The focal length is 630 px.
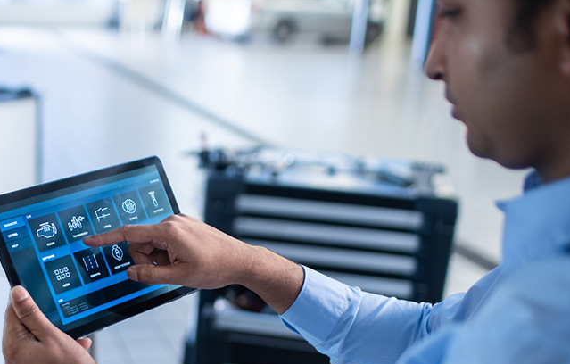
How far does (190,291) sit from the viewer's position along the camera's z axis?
41.3 inches

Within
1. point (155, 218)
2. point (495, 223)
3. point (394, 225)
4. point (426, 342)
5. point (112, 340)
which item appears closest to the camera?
point (426, 342)

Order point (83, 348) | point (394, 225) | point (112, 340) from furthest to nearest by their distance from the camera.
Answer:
point (112, 340)
point (394, 225)
point (83, 348)

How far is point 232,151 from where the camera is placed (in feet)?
7.62

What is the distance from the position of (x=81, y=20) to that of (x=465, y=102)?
16.4m

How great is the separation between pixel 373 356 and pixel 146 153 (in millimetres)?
4462

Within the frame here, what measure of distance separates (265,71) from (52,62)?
3254 millimetres

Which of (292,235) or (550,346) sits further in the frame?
(292,235)

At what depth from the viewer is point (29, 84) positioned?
24.7 feet

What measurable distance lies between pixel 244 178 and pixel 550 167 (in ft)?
4.67

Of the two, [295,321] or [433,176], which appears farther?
[433,176]

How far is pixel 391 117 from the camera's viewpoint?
7.33 meters

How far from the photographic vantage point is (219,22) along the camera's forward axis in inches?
565

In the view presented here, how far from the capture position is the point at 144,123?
6393 millimetres

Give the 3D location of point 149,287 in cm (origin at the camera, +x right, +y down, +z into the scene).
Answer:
(-23, 18, 105)

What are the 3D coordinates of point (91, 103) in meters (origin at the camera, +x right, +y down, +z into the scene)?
(-2.20, -0.90, 7.14)

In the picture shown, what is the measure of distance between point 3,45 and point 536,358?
11739 mm

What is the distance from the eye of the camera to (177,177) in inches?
187

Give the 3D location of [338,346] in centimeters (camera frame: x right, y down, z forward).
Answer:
(9, 28, 108)

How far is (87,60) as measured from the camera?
10.2m

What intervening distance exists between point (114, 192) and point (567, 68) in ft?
2.32

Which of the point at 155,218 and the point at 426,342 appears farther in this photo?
the point at 155,218

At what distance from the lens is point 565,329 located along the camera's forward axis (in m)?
0.58
